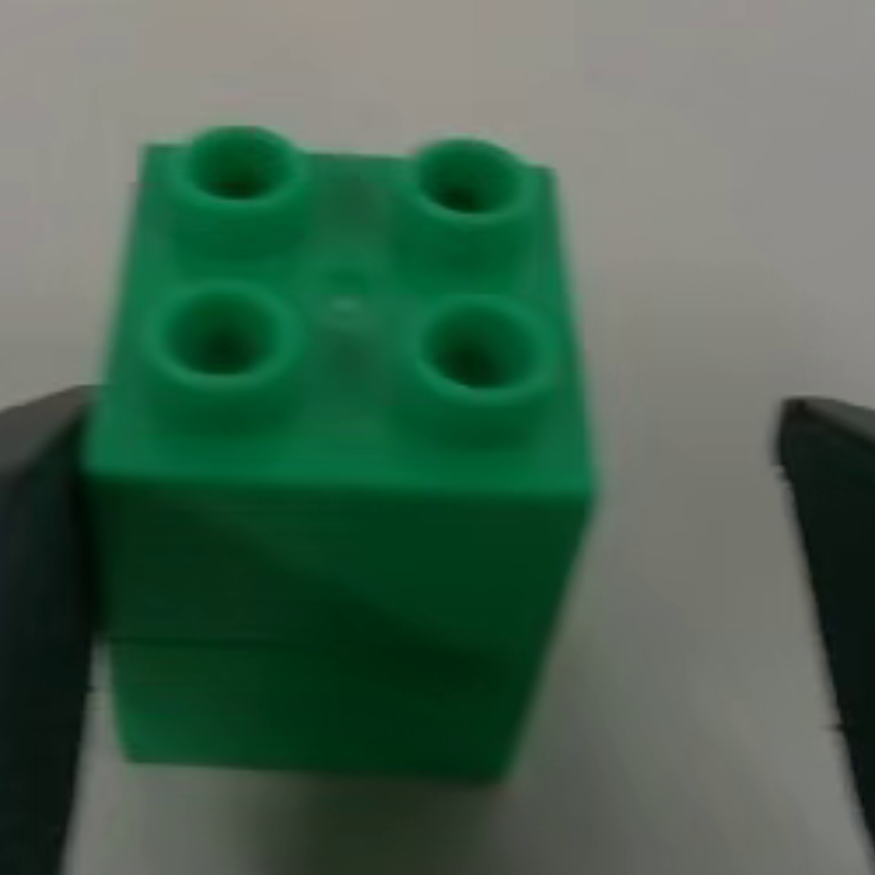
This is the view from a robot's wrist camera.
true width of the green cube ... 31 mm
the green cube distance to camera ... 82 mm
the green cube span ... 46 mm
